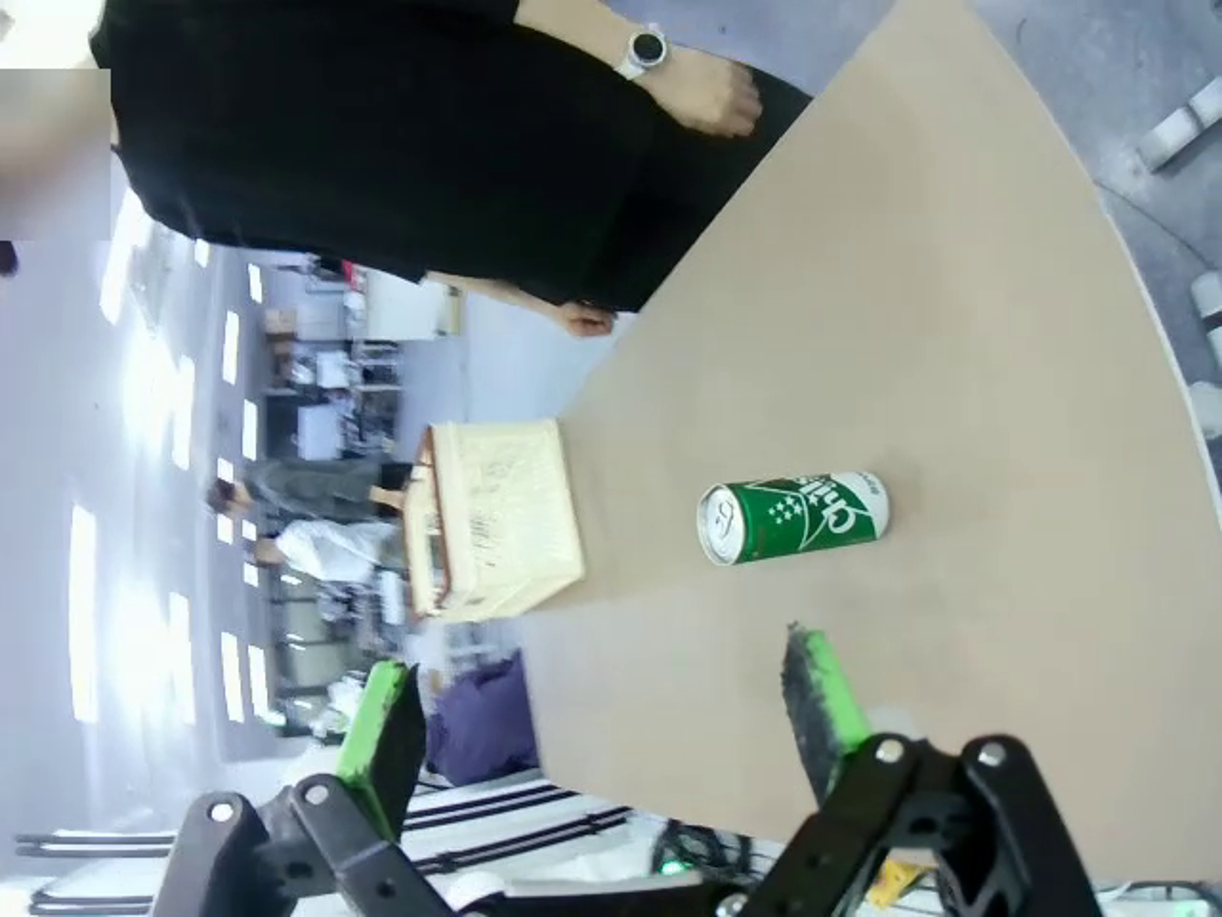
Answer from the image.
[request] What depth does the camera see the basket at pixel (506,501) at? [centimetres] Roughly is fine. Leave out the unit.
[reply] 99
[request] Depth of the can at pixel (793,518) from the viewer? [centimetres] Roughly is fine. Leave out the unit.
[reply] 43
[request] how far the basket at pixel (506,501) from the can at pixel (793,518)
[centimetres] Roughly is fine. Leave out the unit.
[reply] 62
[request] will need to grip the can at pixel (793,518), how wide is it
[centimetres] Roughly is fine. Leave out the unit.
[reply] 5
